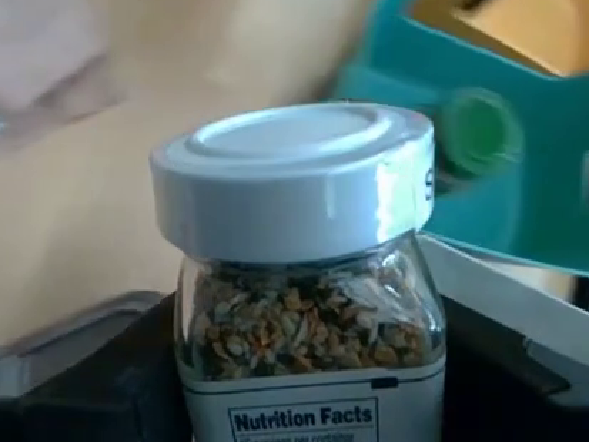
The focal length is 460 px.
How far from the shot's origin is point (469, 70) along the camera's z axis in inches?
13.70

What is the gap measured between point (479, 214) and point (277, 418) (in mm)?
340

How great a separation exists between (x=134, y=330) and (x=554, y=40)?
0.477 metres

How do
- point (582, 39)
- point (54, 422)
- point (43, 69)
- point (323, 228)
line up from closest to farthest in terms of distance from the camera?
point (54, 422) < point (323, 228) < point (43, 69) < point (582, 39)

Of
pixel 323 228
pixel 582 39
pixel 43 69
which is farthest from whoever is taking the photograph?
pixel 582 39

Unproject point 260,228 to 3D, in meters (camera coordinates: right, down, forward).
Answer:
(-0.005, 0.001, 0.061)

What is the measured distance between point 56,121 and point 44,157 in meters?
0.022

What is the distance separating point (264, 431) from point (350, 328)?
21 millimetres

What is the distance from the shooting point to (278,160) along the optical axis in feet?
0.207

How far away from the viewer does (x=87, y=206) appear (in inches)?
10.21

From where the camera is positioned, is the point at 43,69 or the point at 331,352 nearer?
the point at 331,352

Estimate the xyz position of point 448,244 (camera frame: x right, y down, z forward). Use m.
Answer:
(0.083, 0.013, 0.259)

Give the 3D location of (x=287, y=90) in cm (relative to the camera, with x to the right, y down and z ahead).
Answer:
(-0.6, -9.1, 32.3)

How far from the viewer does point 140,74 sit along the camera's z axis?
0.282 m

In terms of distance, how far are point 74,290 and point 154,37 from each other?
166 mm

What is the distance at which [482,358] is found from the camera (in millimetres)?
71

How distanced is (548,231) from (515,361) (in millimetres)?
326

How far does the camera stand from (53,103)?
0.254 metres

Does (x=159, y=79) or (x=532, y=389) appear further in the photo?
(x=159, y=79)

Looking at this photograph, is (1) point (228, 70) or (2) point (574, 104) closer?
(1) point (228, 70)

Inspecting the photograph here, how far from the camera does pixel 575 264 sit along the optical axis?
12.61 inches

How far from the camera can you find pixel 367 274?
67 mm

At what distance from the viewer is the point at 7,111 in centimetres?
22.6
